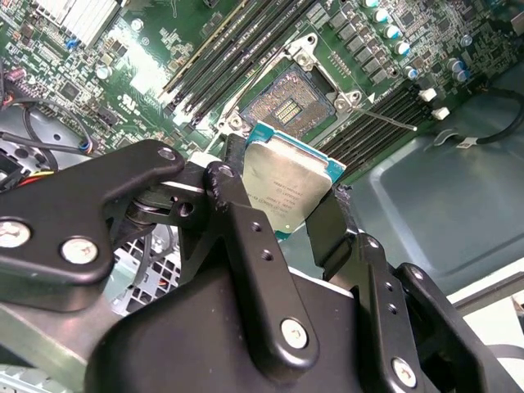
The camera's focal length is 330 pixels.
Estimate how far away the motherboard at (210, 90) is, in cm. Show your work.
Physical span ≈ 35.6 cm
Opposite edges: (18, 90), (472, 90)
Span in pixels = 472 − 18 = 454 px
Depth = focal length × physical span / span in pixels = 330 × 35.6 / 454 = 25.9 cm
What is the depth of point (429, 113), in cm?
25.9
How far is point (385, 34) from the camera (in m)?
0.23
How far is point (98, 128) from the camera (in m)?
0.27
